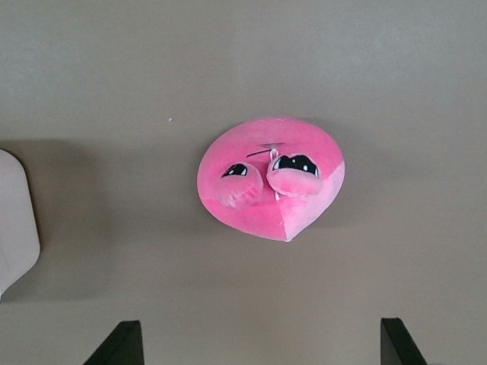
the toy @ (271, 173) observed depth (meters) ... 0.418
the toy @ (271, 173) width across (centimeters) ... 16.9
